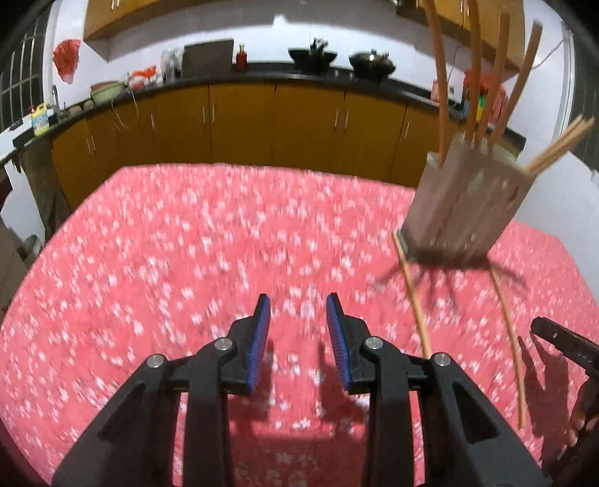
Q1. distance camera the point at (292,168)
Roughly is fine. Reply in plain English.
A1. Somewhere near 137 cm.

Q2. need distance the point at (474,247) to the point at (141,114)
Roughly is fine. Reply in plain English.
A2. Close to 169 cm.

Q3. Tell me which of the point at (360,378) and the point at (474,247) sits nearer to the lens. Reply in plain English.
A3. The point at (360,378), it seems.

